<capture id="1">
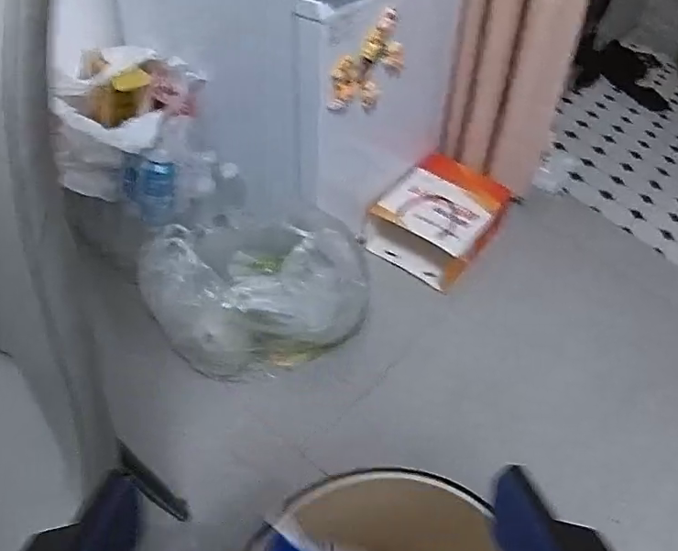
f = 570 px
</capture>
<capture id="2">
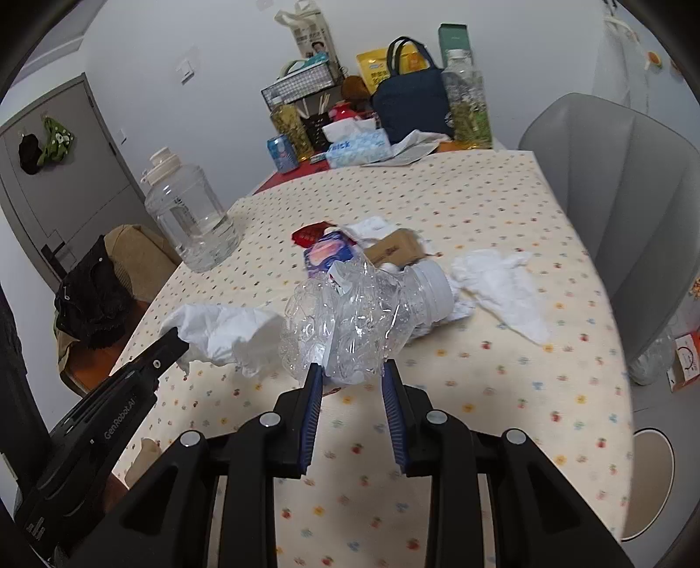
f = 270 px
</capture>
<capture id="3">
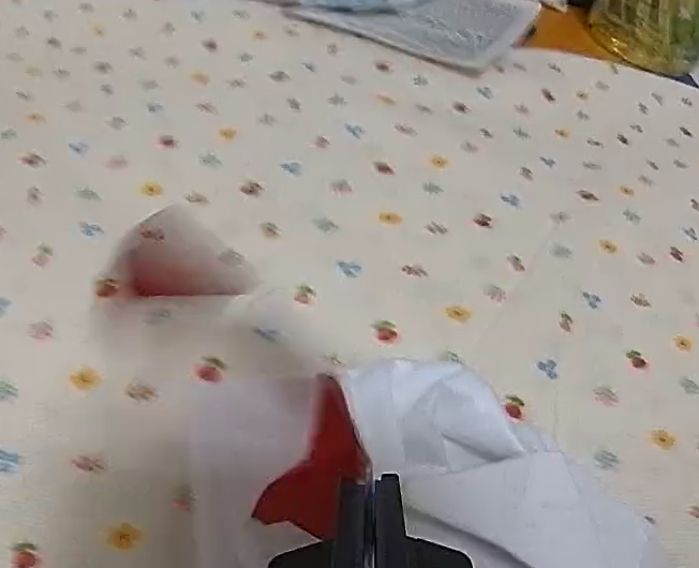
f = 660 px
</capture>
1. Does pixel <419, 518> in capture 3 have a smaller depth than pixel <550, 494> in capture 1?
yes
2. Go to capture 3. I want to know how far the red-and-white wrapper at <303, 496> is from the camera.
roughly 142 mm
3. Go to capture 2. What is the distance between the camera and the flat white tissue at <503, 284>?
roughly 206 mm
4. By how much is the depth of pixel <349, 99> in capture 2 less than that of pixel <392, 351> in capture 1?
313 mm
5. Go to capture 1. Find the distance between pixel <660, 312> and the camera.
roughly 1147 mm
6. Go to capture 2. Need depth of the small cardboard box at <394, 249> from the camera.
roughly 199 mm
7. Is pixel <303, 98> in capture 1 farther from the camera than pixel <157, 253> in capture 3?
yes
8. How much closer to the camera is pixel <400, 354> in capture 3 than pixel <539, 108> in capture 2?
393 mm
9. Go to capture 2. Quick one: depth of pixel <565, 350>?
roughly 158 mm
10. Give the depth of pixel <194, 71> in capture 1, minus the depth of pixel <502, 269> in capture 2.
755 mm
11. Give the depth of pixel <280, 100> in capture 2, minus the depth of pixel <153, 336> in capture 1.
-390 mm
